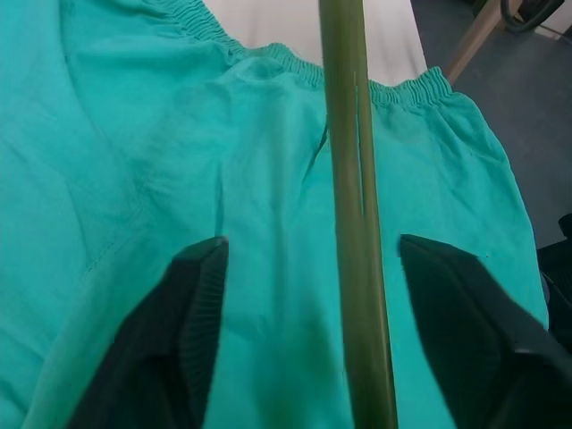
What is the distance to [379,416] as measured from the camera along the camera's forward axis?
91mm

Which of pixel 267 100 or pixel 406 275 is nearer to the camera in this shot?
pixel 406 275

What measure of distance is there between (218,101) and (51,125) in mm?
86

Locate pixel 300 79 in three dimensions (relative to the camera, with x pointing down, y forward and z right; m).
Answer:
(-0.093, 0.240, 0.010)

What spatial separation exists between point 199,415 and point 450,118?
10.32 inches

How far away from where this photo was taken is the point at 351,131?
9.6 cm

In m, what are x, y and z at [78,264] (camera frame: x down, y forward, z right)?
(0.020, 0.144, -0.086)

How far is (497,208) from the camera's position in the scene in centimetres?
22.6

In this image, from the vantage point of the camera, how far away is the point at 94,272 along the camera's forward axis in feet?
0.470

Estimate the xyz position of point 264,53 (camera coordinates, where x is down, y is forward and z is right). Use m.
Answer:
(-0.116, 0.250, -0.016)

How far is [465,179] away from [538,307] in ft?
0.291

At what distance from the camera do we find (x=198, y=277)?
2.98 inches

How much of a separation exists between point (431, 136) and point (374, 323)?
20.1 cm

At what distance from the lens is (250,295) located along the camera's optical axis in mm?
157

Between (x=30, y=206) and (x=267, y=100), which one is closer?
(x=30, y=206)

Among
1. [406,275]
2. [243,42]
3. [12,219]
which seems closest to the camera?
[406,275]

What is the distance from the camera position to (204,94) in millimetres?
206

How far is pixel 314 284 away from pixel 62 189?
4.82 inches

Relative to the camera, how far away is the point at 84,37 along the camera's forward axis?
0.203 meters

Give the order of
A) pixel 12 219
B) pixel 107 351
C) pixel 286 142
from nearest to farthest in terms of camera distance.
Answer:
1. pixel 107 351
2. pixel 12 219
3. pixel 286 142

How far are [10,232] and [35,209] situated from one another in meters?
0.013

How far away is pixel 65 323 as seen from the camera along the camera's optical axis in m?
0.129
